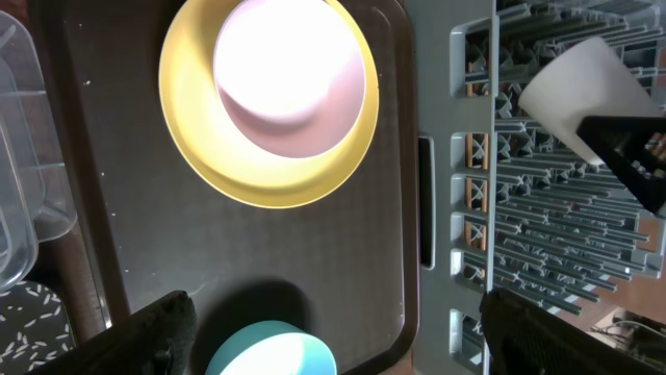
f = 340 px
To center on the white cup, the arm must translate right.
The horizontal offset in the image from the tool tip to the dark brown tray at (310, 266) is 24 mm to the left.
Judging by the wrist camera, the tool tip reaches alignment with the white cup by moving up.
Only counting the approach direction, the white cup is forward of the fingertip plane by 211 mm.
